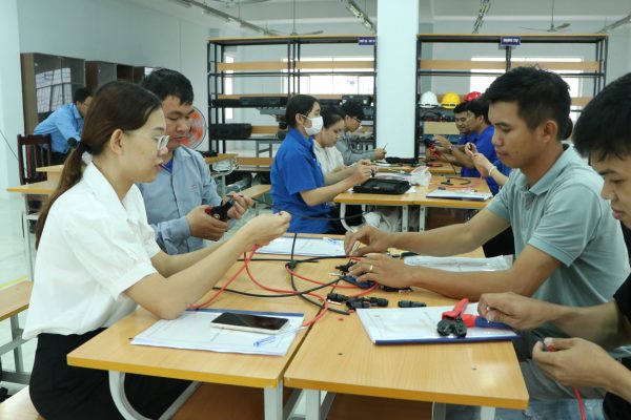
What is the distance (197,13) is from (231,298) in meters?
12.0

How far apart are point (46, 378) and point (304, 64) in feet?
20.5

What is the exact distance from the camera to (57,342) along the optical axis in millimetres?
1426

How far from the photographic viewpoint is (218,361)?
1.16 meters

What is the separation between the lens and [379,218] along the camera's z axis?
3.90 meters

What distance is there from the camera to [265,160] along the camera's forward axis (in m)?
7.66

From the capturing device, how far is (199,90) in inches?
543

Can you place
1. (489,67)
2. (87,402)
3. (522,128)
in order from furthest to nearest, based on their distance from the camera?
(489,67) > (522,128) > (87,402)

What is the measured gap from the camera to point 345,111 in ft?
20.4

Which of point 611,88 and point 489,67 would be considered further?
point 489,67

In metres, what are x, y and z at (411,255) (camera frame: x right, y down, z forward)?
(0.36, 0.17, 2.07)

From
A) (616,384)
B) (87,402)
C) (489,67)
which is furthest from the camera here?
(489,67)

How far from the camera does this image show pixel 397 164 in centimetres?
594

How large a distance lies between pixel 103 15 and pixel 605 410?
10.8 metres

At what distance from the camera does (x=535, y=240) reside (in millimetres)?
1569

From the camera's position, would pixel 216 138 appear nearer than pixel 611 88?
No

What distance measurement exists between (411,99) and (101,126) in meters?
5.48

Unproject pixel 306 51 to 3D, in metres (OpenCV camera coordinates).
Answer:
(-0.25, -4.34, 15.16)

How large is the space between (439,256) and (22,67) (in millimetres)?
7980

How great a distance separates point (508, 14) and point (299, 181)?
10158 millimetres

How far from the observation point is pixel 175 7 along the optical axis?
11.7m

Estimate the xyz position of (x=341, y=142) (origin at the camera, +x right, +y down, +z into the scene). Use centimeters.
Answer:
(29, -76, 615)

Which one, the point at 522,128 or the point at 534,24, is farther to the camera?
the point at 534,24
